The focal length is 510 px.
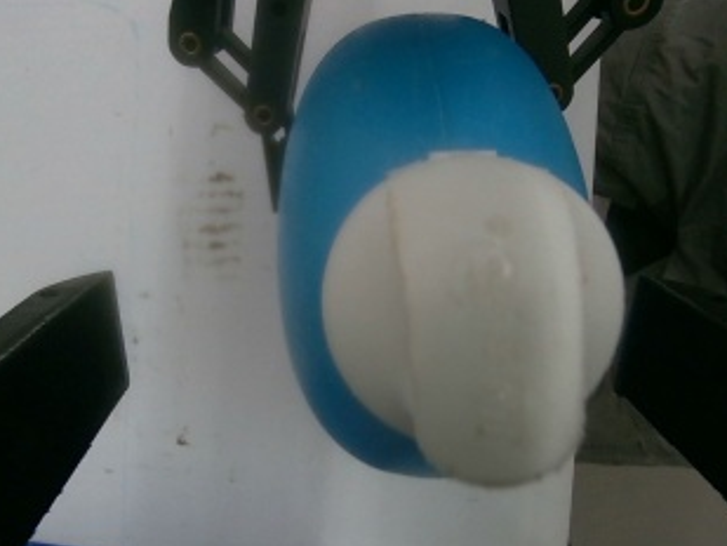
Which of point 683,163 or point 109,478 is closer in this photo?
point 109,478

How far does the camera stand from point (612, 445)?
0.452 meters

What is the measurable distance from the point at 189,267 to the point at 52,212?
0.344 ft

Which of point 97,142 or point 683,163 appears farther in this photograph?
point 683,163

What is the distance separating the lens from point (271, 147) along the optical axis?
0.354 feet

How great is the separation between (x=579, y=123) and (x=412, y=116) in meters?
0.307

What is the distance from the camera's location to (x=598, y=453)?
1.510 feet

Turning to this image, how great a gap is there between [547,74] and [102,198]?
318 mm

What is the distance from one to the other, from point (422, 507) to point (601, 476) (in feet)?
2.682

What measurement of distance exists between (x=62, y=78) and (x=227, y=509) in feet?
1.036

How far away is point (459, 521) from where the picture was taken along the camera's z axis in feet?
1.103

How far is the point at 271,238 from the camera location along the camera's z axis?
1.092ft

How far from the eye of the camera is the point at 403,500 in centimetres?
33.6

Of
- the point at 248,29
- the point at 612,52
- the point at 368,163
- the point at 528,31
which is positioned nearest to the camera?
the point at 368,163

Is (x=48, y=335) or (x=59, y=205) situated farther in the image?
(x=59, y=205)

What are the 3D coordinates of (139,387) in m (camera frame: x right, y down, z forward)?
(-0.153, 0.078, 0.336)

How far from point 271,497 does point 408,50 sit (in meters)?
0.325

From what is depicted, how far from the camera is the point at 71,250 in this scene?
0.335 metres

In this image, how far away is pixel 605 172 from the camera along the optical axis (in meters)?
0.487

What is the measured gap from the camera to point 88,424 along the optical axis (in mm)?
96

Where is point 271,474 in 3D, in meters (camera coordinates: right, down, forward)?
(-0.062, 0.135, 0.337)

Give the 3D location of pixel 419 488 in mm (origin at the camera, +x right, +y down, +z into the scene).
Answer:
(36, 140, 336)

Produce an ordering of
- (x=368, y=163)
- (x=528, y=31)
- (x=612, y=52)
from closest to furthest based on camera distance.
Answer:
1. (x=368, y=163)
2. (x=528, y=31)
3. (x=612, y=52)
